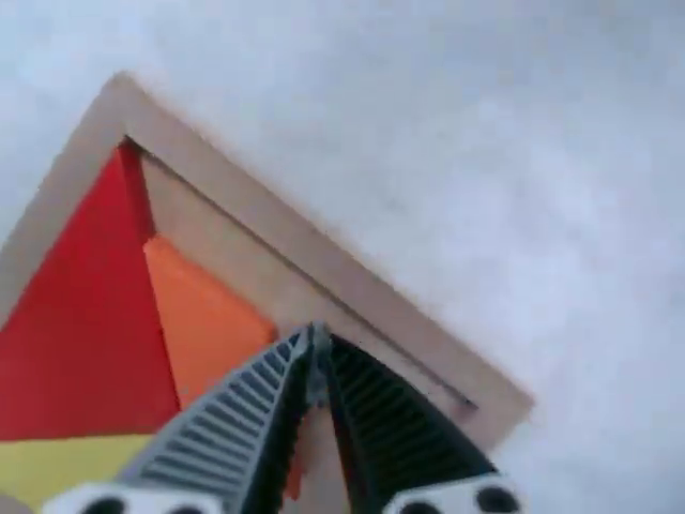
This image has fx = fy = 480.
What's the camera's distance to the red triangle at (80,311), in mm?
About 107 mm from the camera.
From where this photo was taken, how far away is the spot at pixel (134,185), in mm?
Looks like 101 mm.
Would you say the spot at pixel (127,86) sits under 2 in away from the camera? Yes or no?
No.
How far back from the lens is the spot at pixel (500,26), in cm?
About 10 cm from the camera.
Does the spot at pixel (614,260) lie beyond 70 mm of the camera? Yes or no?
Yes.
